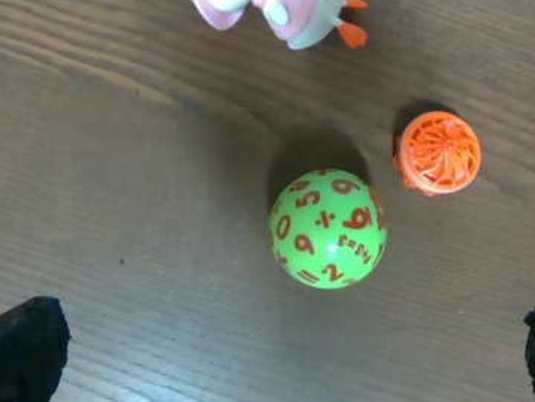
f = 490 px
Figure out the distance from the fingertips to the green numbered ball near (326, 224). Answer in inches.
The gap is 6.0 in.
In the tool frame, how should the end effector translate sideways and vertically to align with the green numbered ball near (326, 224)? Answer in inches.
Go 0.8 in to the right and 2.7 in down.
